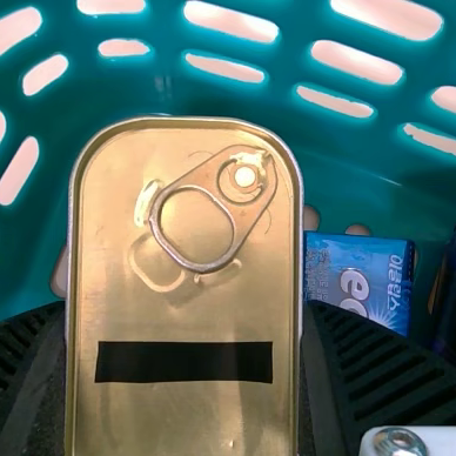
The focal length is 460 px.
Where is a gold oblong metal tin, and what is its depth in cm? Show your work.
Position in the image: (183, 453)
Opposite edges: (67, 327), (300, 331)
Size in pixels = sqrt((300 - 67)**2 + (331 - 327)**2) = 233 px
True size ~ 5.8 cm
Depth = focal length * true size / size in pixels = 460 * 5.8 / 233 = 11.5 cm
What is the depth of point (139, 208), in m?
0.116
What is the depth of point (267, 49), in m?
0.121
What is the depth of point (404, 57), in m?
0.109
